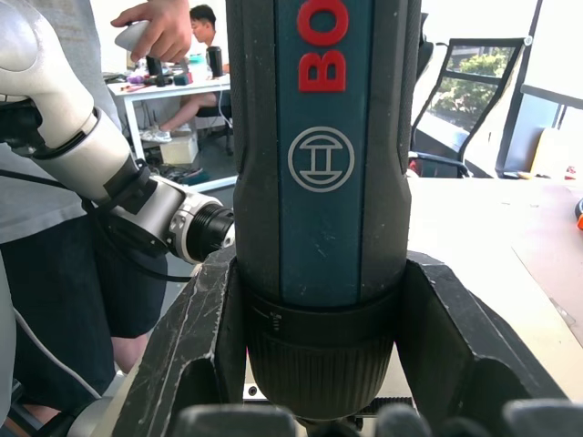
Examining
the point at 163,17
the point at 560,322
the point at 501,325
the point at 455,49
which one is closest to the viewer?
the point at 501,325

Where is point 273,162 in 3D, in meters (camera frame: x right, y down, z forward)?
(-0.003, -0.010, 0.065)

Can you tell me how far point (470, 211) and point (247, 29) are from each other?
21.52 inches

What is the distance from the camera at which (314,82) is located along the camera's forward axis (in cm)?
6.0

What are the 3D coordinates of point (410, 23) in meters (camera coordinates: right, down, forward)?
(0.021, -0.035, 0.063)

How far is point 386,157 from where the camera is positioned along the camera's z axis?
0.214 ft

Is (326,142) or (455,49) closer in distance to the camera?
(326,142)

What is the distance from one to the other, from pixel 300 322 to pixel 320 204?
0.084ft

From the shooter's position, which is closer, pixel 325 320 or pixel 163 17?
pixel 325 320

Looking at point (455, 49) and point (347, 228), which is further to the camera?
point (455, 49)

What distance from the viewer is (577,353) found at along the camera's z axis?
0.303m

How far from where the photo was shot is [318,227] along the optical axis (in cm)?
6.7

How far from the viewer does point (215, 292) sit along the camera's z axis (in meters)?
0.069

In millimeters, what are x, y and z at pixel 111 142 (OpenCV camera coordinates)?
(-138, -58, 271)

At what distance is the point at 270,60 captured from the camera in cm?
6.1

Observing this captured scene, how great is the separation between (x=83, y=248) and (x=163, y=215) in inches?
14.36

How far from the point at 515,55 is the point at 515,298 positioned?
1023mm

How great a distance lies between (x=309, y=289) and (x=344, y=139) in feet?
0.098

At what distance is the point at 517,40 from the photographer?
105.9cm

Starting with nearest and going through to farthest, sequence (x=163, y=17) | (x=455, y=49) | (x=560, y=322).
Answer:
1. (x=560, y=322)
2. (x=163, y=17)
3. (x=455, y=49)

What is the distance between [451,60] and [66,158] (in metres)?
1.455

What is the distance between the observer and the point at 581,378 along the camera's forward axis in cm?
28.1

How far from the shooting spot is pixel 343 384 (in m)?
0.082
